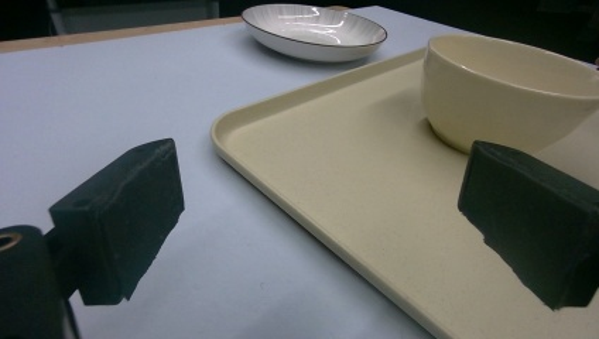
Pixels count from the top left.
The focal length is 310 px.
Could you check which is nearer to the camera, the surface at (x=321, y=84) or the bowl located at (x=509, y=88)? bowl located at (x=509, y=88)
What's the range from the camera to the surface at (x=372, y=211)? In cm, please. 18
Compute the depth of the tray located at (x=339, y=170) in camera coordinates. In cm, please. 20
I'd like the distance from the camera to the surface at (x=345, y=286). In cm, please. 14
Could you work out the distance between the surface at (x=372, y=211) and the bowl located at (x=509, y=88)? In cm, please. 11
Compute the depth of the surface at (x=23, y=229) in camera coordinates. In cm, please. 5
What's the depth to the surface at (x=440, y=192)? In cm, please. 20
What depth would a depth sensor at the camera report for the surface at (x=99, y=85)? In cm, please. 26
